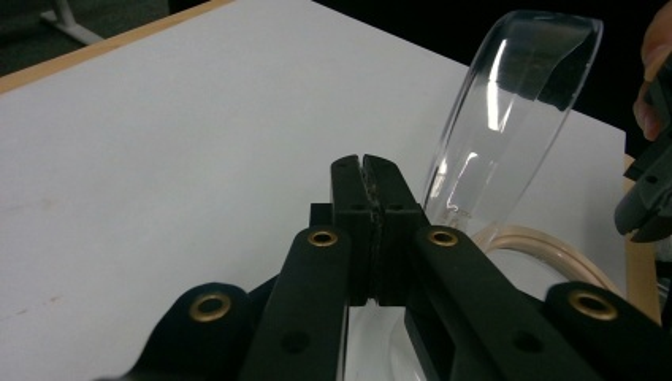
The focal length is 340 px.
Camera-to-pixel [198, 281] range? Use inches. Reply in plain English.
Pixel [198, 281] appears at a camera distance of 8.2 inches.

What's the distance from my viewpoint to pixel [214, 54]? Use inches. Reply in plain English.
The camera is separated from pixel [214, 54] by 14.7 inches.

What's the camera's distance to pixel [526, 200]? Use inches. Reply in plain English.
In camera coordinates, pixel [526, 200] has a depth of 12.1 inches.

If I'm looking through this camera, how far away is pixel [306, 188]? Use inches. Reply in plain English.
The camera sees pixel [306, 188] at a depth of 10.8 inches.

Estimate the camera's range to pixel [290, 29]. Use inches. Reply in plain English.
The z-distance from the camera to pixel [290, 29] is 17.1 inches.

